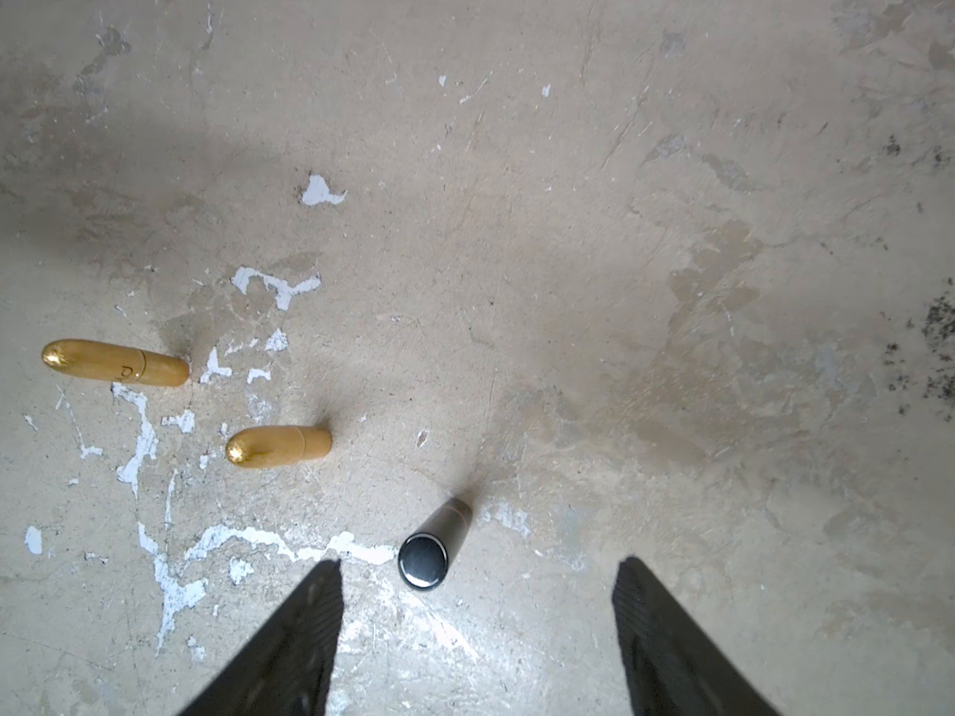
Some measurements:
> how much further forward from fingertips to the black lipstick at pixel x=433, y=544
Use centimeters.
4.7
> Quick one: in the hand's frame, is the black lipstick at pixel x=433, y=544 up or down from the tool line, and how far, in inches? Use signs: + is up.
-1.8
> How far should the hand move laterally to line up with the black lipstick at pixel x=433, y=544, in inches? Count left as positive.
0.7
